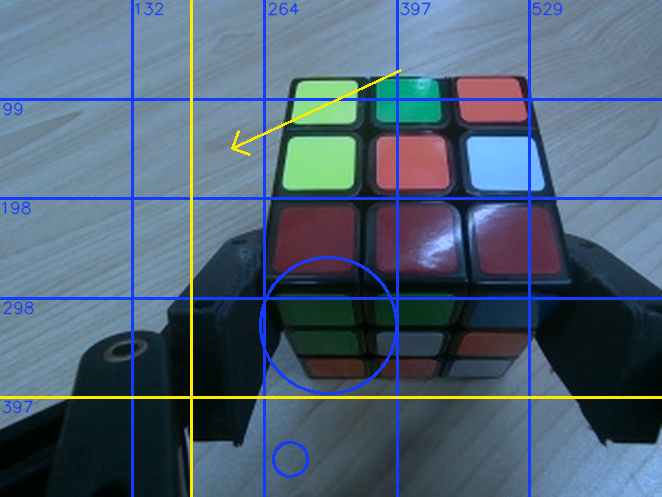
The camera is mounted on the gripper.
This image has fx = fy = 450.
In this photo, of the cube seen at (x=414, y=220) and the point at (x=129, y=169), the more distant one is the point at (x=129, y=169).
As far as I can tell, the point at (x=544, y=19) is 20.4 centimeters from the camera.
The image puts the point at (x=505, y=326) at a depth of 8.0 centimeters.
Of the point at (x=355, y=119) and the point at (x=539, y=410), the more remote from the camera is the point at (x=539, y=410).
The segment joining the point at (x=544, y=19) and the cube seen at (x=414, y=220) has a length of 18.5 centimeters.
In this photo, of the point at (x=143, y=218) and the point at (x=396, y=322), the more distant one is the point at (x=143, y=218).
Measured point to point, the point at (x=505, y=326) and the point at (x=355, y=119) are 4.9 centimeters apart.
